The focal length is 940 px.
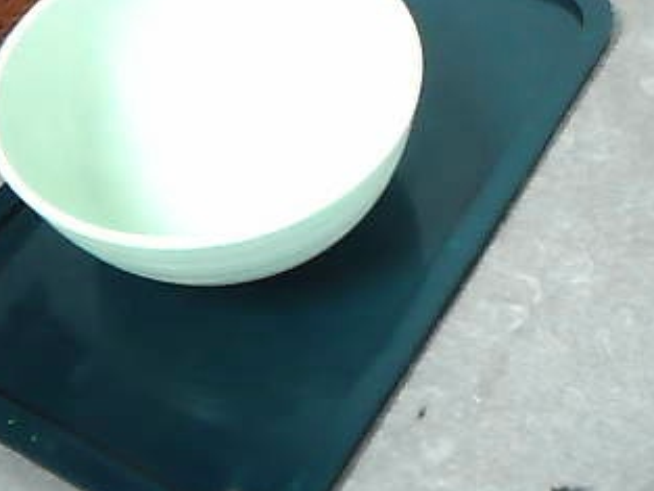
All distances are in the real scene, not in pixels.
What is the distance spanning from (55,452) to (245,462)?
57 millimetres

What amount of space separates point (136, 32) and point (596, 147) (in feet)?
0.551

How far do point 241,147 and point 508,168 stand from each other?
3.78 inches

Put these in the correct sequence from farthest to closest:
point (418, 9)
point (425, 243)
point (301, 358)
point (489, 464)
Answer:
point (418, 9) > point (425, 243) > point (301, 358) > point (489, 464)

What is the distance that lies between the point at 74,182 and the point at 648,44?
0.734ft

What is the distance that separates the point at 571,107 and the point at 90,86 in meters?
0.174

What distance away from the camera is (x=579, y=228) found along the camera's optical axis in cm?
32.5

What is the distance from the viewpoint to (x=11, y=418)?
29.7cm

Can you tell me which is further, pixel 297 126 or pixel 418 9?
pixel 418 9

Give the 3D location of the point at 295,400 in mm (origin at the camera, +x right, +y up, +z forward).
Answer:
(-10, -48, 295)

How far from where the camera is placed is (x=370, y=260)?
0.322 meters

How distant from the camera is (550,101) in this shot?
350 mm

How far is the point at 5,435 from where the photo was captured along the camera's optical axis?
0.963ft

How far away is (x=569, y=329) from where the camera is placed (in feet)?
0.994

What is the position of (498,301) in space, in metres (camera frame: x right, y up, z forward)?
(0.057, -0.019, 0.312)

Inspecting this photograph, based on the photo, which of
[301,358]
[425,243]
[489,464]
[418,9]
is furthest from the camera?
[418,9]

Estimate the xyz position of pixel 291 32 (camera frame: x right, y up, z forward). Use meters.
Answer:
(-0.012, 0.074, 0.334)

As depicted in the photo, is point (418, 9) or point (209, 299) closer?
point (209, 299)

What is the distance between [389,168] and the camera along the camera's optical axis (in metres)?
0.285

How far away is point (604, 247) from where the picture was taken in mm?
320

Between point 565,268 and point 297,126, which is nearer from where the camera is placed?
point 565,268

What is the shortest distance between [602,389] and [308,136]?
5.29 inches

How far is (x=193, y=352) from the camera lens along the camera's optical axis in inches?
12.17
